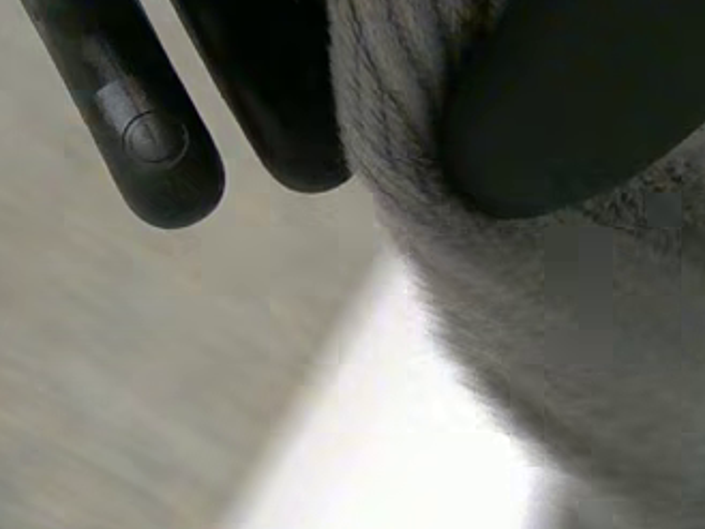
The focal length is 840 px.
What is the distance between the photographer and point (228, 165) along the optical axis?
68.3 cm

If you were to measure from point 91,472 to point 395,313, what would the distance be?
273 mm

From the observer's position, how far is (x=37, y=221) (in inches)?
25.81

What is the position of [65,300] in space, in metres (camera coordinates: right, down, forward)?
(-0.221, 0.027, 0.668)

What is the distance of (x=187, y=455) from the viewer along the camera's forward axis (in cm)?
70.8

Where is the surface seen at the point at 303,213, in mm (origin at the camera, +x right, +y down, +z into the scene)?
(-40, -44, 704)

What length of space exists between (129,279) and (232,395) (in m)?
0.127

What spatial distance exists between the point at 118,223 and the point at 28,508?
23.2 centimetres

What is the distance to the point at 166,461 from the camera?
2.311 ft

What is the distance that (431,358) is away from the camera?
554 mm

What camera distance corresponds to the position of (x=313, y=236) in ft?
2.326

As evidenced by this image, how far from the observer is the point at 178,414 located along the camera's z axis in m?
0.702

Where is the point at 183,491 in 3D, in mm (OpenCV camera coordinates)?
(-137, 184, 711)

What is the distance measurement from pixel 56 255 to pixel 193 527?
0.817 ft

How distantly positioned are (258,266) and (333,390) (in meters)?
0.119

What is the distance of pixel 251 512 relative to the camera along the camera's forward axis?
2.247ft

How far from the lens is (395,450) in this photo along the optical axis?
535mm
